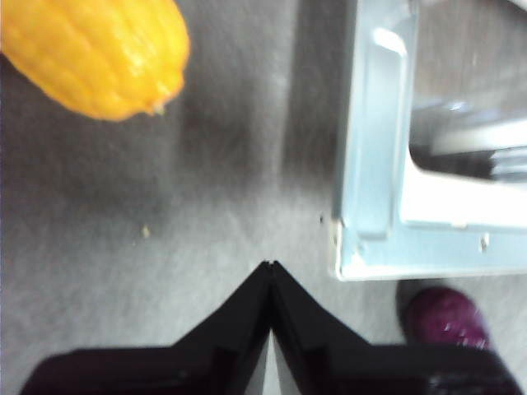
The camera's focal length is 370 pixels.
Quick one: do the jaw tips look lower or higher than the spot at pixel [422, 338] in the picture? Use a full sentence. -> In the picture, the jaw tips appear higher than the spot at pixel [422, 338].
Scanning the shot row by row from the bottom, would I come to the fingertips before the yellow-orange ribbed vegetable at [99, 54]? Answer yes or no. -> Yes.
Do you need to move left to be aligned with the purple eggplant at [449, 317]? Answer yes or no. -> No.
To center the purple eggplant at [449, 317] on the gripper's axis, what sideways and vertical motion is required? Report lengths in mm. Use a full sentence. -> To center the purple eggplant at [449, 317] on the tool axis, the gripper moves 92 mm right and 55 mm down.
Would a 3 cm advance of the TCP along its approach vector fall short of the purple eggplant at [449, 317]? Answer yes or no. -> Yes.
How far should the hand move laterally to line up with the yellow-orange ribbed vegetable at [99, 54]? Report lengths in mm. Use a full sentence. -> Taken left-right from the claw, the yellow-orange ribbed vegetable at [99, 54] is located 47 mm left.
